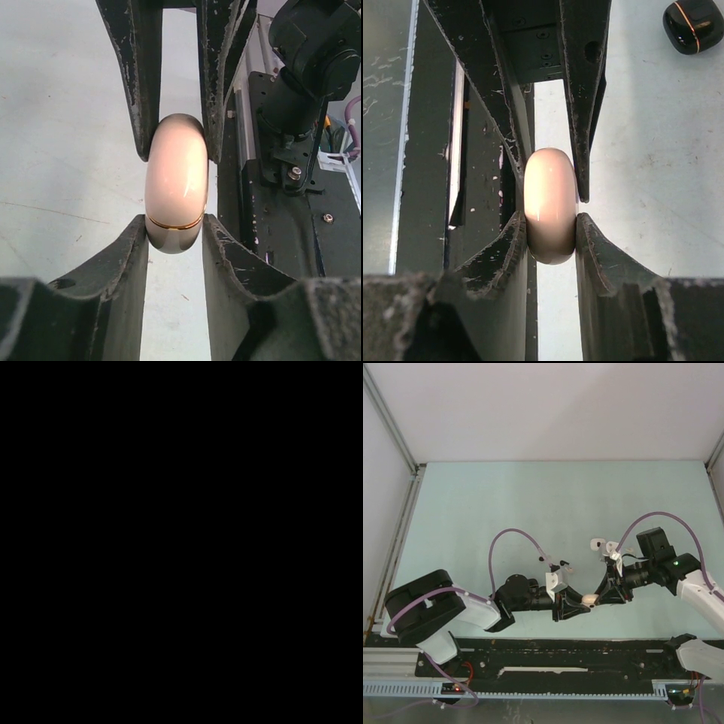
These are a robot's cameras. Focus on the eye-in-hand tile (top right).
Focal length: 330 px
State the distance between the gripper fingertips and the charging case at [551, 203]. 18 millimeters
